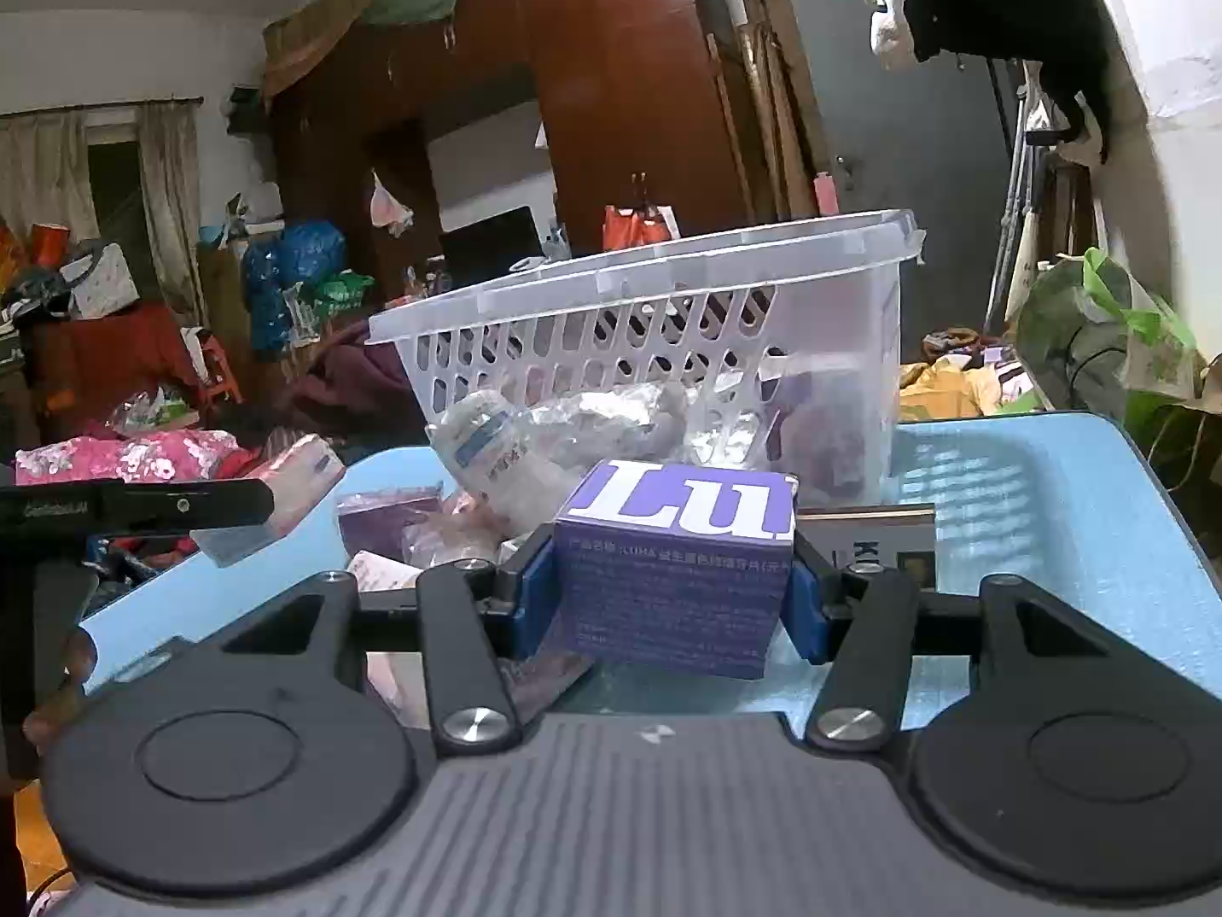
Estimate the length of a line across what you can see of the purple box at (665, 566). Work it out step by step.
Actual span ≈ 4.5 cm
Edge pixels: (557, 554), (788, 580)
Span in pixels = √((788 - 557)² + (580 - 554)²) = 232 px
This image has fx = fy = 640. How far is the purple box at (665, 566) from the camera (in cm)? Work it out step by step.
Distance from the camera = focal length · actual span / span in pixels = 640 · 4.5 / 232 = 12.4 cm
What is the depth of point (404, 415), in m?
1.028
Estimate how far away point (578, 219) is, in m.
2.602
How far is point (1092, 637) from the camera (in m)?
0.066
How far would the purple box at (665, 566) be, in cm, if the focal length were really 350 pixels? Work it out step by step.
Distance from the camera = focal length · actual span / span in pixels = 350 · 4.5 / 232 = 6.8 cm
